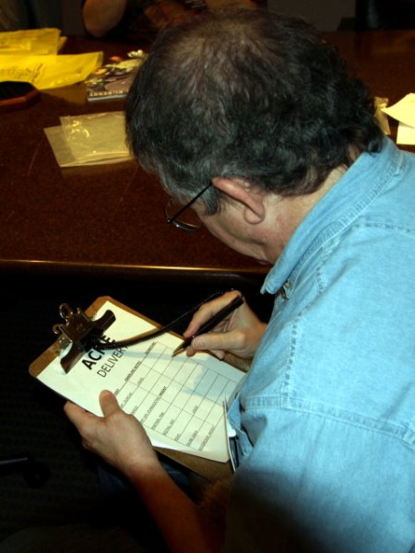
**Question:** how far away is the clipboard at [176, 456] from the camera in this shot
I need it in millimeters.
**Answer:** 1070

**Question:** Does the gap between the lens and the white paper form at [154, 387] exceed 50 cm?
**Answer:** yes

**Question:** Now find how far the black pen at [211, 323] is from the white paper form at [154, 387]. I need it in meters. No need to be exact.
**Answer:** 0.13

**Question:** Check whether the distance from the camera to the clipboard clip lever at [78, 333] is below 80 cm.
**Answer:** no

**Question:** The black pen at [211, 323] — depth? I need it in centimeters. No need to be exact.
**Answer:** 119

